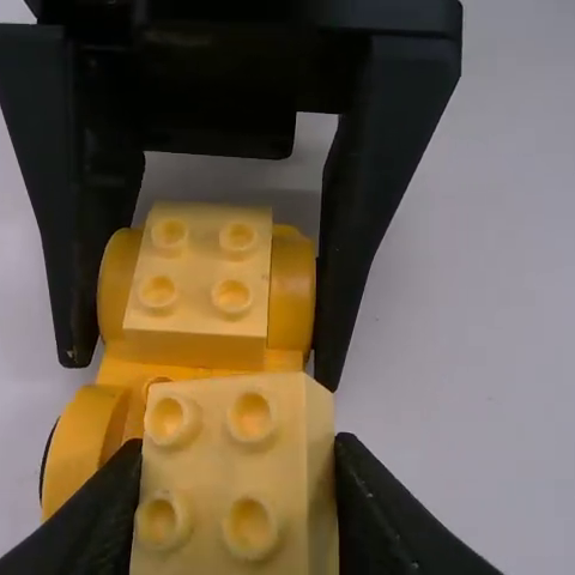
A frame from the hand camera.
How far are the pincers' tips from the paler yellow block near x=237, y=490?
roughly 1.7 centimetres
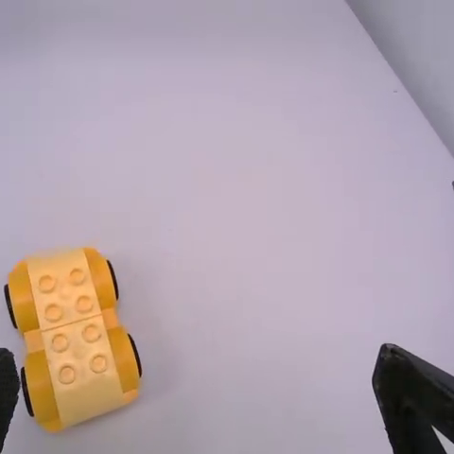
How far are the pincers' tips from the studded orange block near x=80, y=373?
roughly 11.1 centimetres
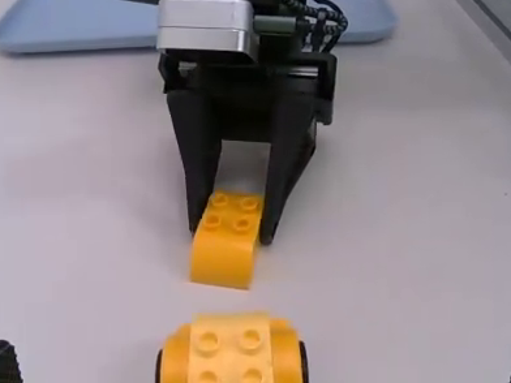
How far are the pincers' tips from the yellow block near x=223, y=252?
roughly 16.5 centimetres
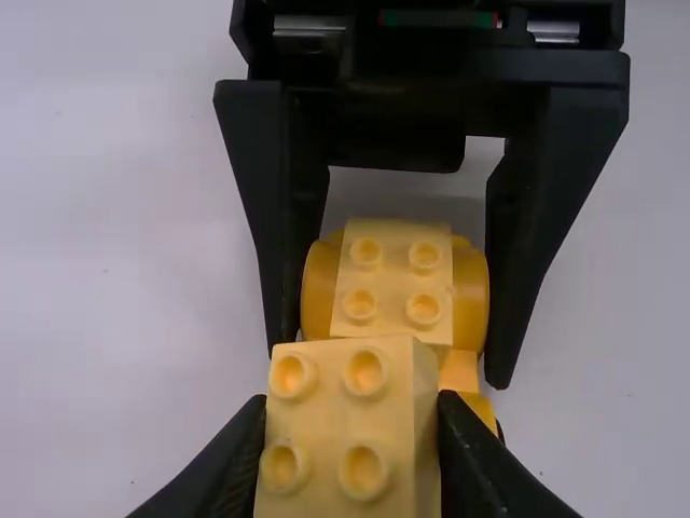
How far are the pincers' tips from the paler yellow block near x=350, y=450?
roughly 1.9 centimetres
